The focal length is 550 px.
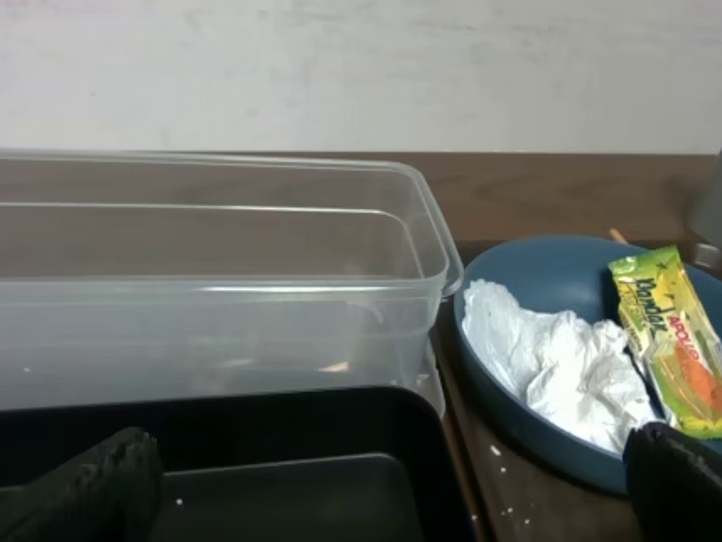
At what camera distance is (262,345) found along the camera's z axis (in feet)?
0.824

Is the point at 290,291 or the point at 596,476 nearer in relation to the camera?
the point at 290,291

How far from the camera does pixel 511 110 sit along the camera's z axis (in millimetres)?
610

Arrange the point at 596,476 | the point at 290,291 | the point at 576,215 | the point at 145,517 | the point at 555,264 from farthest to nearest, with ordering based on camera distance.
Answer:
the point at 576,215 > the point at 555,264 > the point at 596,476 > the point at 290,291 > the point at 145,517

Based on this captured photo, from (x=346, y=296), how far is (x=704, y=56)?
2.006 feet

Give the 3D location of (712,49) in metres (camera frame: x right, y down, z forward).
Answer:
(0.411, -0.259, 0.608)

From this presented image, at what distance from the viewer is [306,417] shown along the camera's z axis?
0.272 meters

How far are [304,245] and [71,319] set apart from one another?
16.5cm

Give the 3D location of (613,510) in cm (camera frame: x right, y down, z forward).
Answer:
(12.5, 11.9, 26.5)

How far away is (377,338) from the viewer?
256mm

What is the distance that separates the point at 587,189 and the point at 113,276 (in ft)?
1.523

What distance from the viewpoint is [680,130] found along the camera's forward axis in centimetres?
66.2

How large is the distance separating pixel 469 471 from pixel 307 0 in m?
0.442

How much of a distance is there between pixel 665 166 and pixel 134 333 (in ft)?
2.100

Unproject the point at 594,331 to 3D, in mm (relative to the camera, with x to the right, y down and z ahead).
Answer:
(144, 37, 329)

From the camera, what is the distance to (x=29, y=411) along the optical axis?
9.68 inches

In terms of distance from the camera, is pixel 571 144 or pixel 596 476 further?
pixel 571 144

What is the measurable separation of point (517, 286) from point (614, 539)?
171 millimetres

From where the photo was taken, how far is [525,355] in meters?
0.316

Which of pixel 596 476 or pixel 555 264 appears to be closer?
pixel 596 476

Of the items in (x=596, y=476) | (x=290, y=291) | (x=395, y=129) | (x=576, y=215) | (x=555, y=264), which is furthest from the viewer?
(x=395, y=129)

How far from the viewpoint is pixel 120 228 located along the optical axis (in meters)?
0.348

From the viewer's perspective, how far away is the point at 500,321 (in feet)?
1.102
